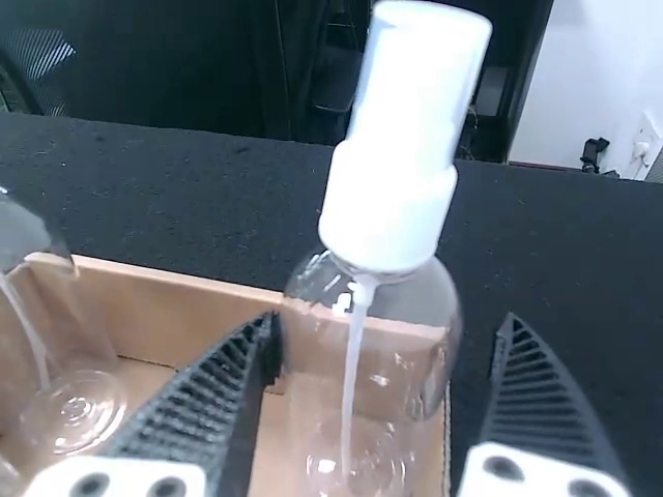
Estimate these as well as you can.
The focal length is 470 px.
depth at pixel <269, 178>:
28 cm.
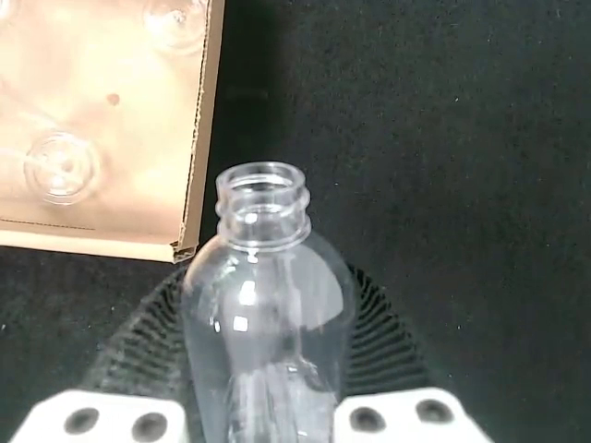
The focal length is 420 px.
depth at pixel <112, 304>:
21 cm.
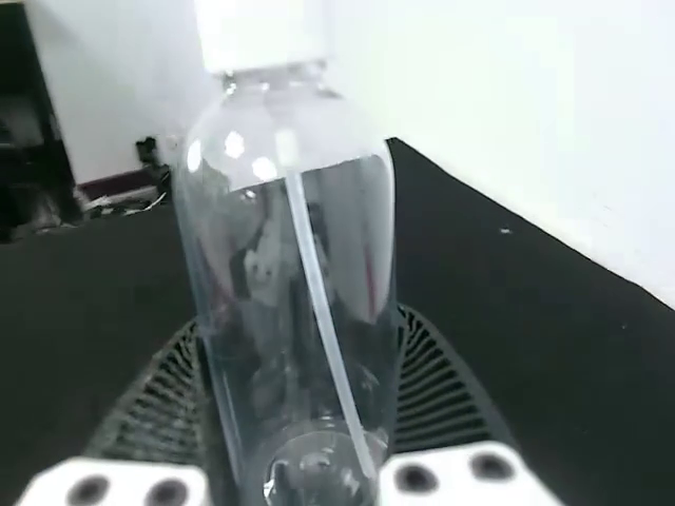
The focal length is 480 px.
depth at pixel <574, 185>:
40 cm.
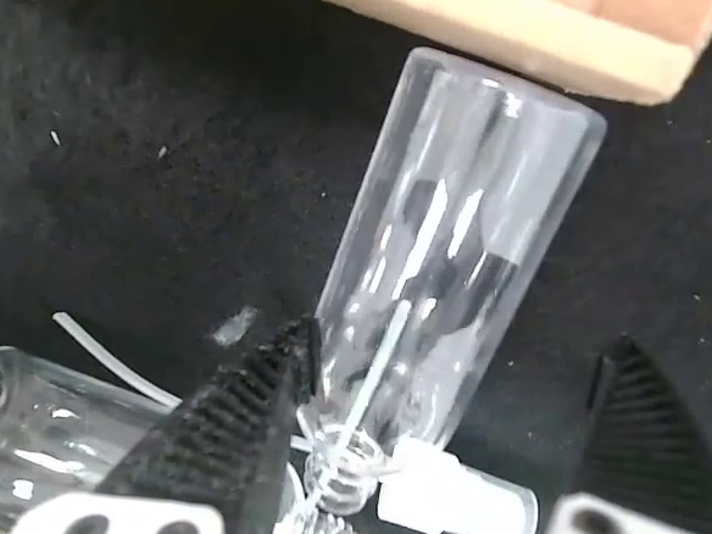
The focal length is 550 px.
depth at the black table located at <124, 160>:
14 cm.
